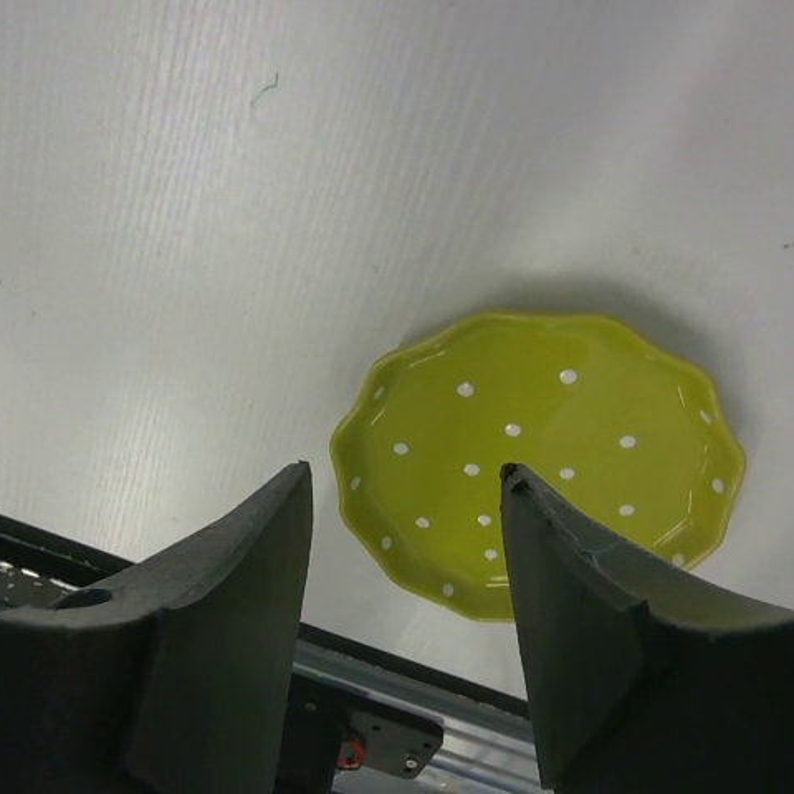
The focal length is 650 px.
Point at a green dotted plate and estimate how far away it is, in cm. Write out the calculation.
Pixel: (566, 396)
Endpoints: (341, 510), (716, 403)
Apparent size = sqrt((716 - 341)^2 + (510 - 403)^2) = 390 px
True size: about 18.6 cm
Distance = focal length * true size / apparent size = 650 * 18.6 / 390 = 31.0 cm
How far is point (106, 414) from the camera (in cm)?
35.2
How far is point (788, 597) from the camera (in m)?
0.362
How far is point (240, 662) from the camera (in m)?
0.086
